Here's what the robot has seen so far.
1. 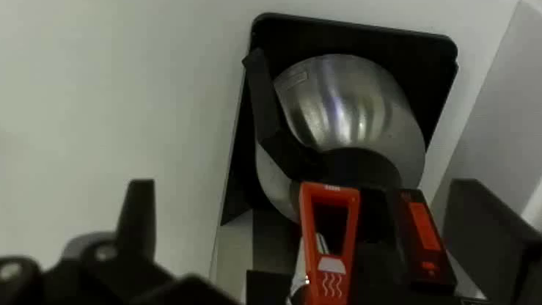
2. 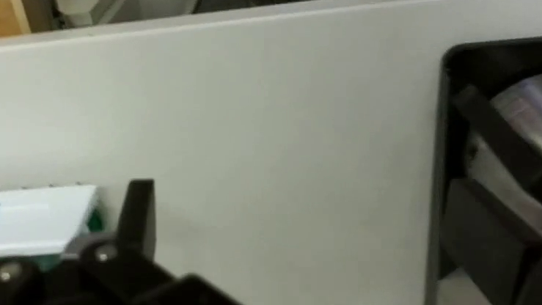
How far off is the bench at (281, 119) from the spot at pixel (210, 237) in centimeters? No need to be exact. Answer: Around 18 centimetres, point to point.
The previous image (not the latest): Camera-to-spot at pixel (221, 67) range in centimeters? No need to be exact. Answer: Around 60 centimetres.
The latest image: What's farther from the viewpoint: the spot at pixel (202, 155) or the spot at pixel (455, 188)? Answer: The spot at pixel (202, 155) is more distant.
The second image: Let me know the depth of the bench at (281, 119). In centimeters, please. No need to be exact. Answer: The depth is 58 centimetres.
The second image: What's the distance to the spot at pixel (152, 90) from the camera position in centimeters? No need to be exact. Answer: Close to 56 centimetres.
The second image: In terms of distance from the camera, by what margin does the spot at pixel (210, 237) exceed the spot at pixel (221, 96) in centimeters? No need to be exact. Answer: 10 centimetres.
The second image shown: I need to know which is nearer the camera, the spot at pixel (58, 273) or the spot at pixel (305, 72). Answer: The spot at pixel (58, 273) is in front.
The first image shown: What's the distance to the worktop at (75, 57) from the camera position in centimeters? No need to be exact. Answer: Maybe 58 centimetres.
